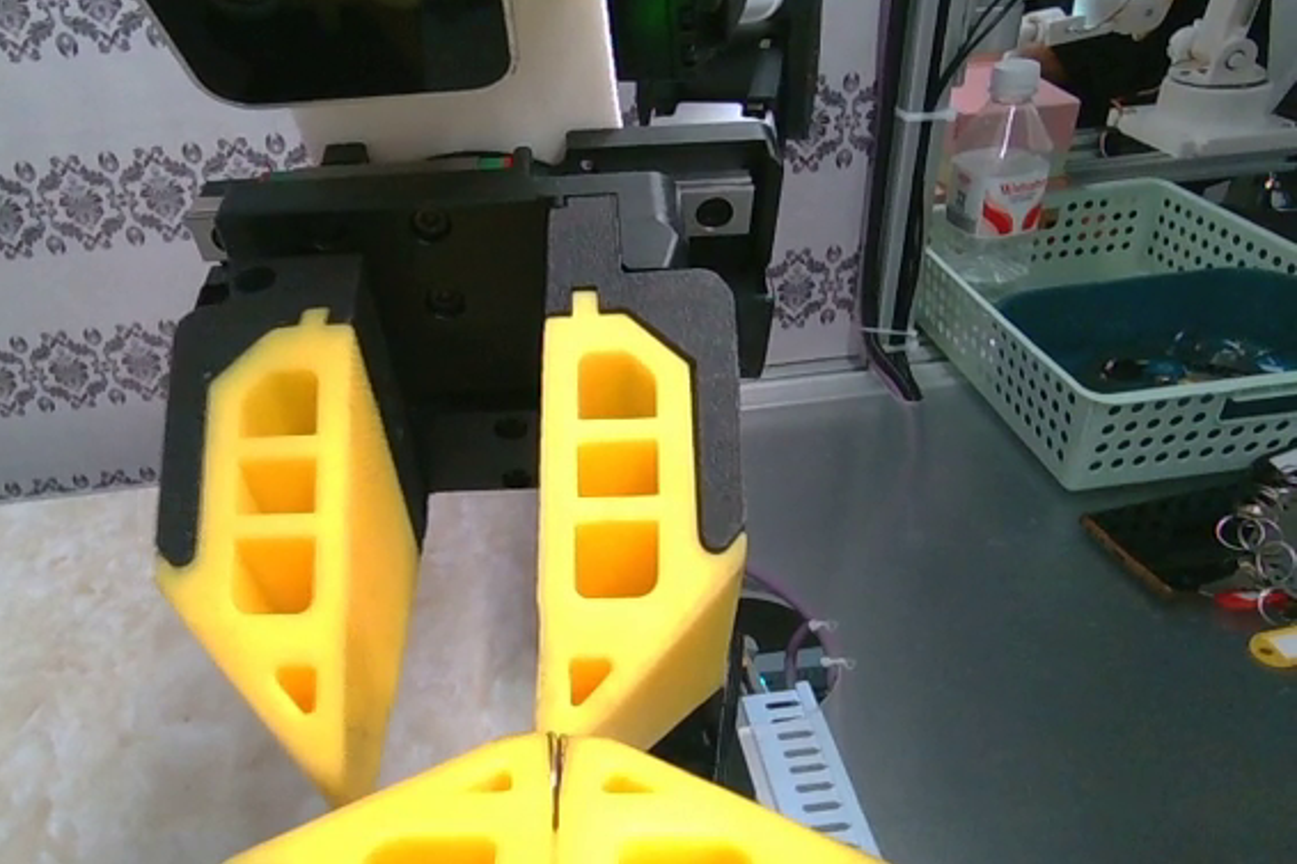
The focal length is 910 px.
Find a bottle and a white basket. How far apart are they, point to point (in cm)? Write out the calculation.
Bottle: pixel (1004, 161), depth ≈ 67.0 cm
White basket: pixel (1137, 228), depth ≈ 83.1 cm
Offset across the image ≈ 20.8 cm
Depth offset = 83.1 - 67.0 = 16.1 cm
Distance = sqrt(offset across the image^2 + depth offset^2) = sqrt(20.8^2 + 16.1^2) = 26.3 cm
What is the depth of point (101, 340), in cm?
71.4
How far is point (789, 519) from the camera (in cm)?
61.3
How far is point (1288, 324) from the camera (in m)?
0.670
